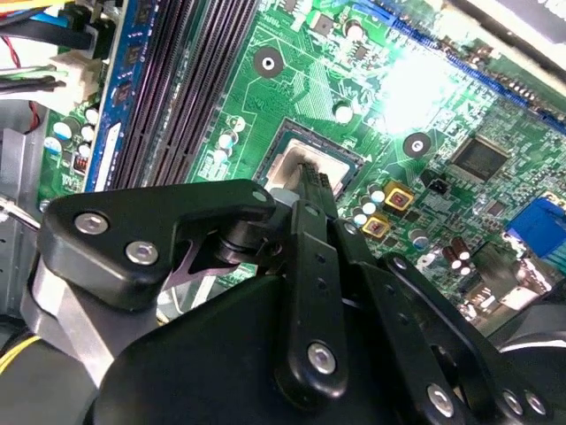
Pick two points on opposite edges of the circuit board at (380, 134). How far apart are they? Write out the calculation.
True span ≈ 15.4 cm
Opposite edges: (234, 69), (529, 201)
Span in pixels = sqrt((529 - 234)^2 + (201 - 69)^2) = 323 px
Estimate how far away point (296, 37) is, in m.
0.138
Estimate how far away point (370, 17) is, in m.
0.133
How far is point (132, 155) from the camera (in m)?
0.162
